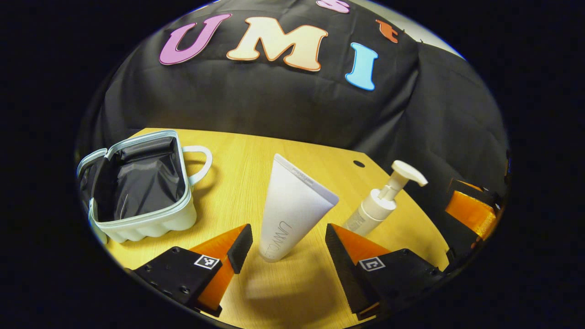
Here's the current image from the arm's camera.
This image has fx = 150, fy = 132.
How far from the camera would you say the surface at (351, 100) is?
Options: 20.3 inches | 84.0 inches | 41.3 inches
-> 20.3 inches
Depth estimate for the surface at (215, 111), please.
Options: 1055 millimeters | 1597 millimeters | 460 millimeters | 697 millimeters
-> 460 millimeters
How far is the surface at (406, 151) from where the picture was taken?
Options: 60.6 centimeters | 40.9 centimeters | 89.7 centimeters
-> 60.6 centimeters
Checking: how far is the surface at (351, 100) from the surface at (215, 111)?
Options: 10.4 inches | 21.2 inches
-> 21.2 inches
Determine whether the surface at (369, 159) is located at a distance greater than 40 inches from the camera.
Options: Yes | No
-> No
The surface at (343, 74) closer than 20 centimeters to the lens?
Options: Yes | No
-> No
